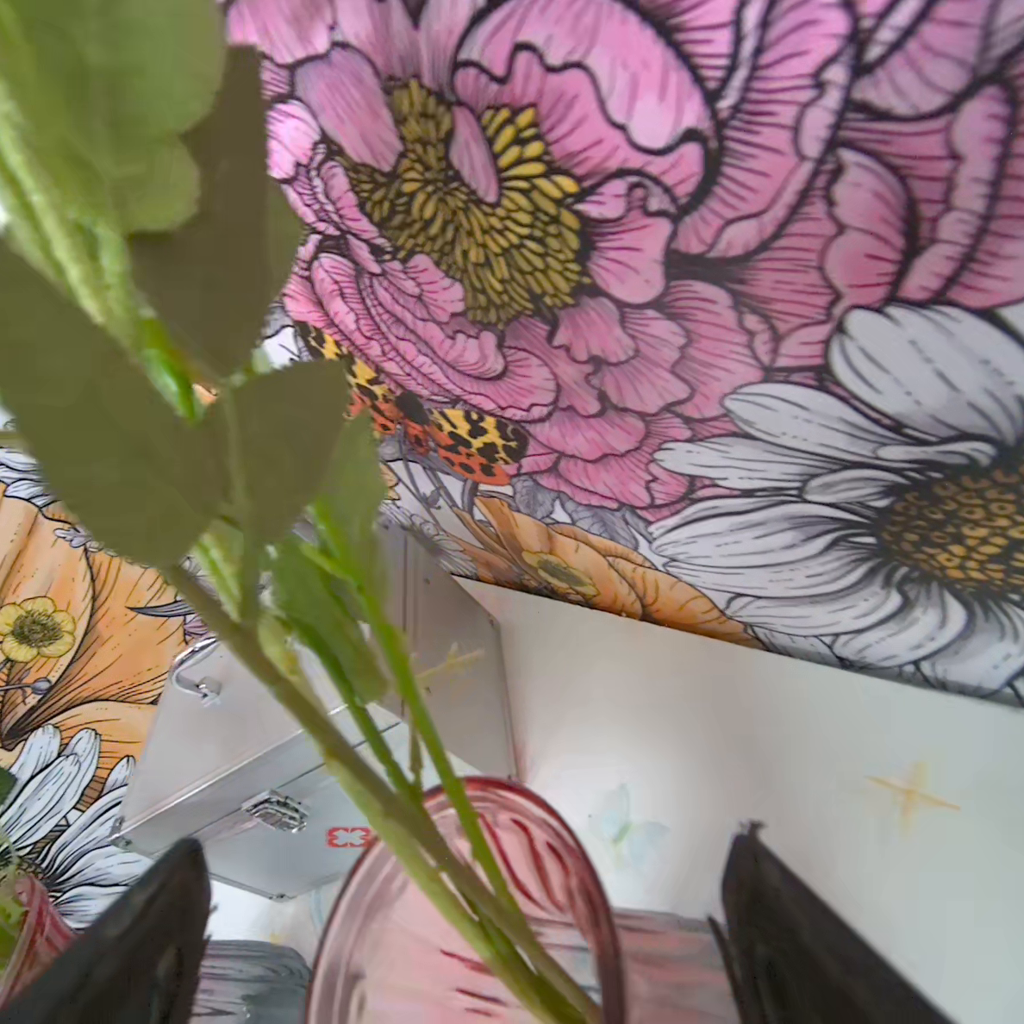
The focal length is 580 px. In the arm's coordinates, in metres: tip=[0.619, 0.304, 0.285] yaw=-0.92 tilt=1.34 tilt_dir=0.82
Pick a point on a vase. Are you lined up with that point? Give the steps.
Vase: at (400, 968)
Spot straight below the gripper: (633, 950)
Error right in the picture: about -0.082 m
Error up in the picture: about 0.010 m (as if seen from straight overhead; perspective puts the point's pixel below the landing spot)
Picture right, in the arm's axes = (cos(yaw), sin(yaw)) = (cos(-0.92), sin(-0.92)) = (0.606, -0.796)
Picture up, in the arm's axes = (-sin(yaw), cos(yaw)) = (0.796, 0.606)
Move = error right * picture right + error up * picture up = -0.082 * (0.606, -0.796) + 0.010 * (0.796, 0.606) = (-0.042, 0.071) m
Goal = tip + move = (0.619, 0.304) + (-0.042, 0.071) = (0.577, 0.375) m
Length of the move = sqrt((-0.042)^2 + 0.071^2) = 0.082 m
Lined up (within 0.02 m)? 0.082 >= 0.02, so no
